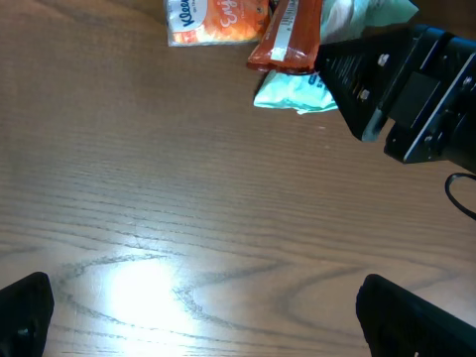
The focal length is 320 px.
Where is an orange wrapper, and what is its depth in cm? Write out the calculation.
Position in the image: (205, 21)
Endpoints: (168, 22), (268, 22)
Size in the image = 268 - 168 = 100 px
Physical size ≈ 7.1 cm
Distance = focal length · physical size / size in the image = 320 · 7.1 / 100 = 22.7 cm
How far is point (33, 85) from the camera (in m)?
0.244
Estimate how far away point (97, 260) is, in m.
0.278
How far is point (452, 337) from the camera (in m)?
0.061
